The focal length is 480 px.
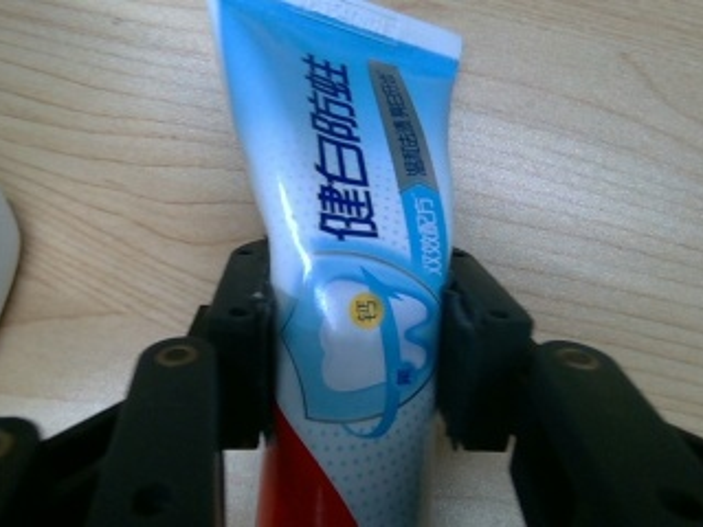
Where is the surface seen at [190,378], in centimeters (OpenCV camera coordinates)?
(-2.2, 1.6, 6.2)

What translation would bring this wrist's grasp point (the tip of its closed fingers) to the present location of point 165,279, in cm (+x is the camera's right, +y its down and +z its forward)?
(-4.5, -0.2, 0.3)

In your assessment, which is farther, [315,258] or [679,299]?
[679,299]

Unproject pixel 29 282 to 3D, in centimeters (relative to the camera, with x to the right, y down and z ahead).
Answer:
(-8.3, 0.5, 11.5)

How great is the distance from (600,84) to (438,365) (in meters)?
0.083

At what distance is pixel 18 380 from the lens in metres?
0.114

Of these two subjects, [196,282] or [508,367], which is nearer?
[508,367]

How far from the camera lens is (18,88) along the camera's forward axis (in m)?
0.118

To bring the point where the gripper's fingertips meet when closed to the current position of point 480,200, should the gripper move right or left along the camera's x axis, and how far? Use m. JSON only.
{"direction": "right", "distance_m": 0.032}

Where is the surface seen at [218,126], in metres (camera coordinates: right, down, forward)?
(-0.034, -0.035, 0.118)

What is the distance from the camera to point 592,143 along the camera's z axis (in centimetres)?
11.9

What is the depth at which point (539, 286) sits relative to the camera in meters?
0.117

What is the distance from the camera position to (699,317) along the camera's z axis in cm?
11.7

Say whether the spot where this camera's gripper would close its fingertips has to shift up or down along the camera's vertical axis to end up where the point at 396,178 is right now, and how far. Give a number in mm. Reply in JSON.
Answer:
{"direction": "up", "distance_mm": 22}

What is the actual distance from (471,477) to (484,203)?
0.065 m

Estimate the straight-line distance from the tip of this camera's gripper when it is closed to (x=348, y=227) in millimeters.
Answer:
32

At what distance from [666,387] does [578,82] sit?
74 millimetres

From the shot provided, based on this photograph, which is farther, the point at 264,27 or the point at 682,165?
the point at 682,165

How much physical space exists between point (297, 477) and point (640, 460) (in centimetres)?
4.9

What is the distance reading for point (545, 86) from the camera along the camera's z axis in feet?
0.391

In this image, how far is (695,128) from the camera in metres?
0.119

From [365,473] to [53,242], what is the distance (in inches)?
3.75

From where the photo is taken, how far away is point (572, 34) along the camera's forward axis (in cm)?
12.0

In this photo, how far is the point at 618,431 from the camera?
0.059 meters

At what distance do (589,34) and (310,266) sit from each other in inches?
3.69
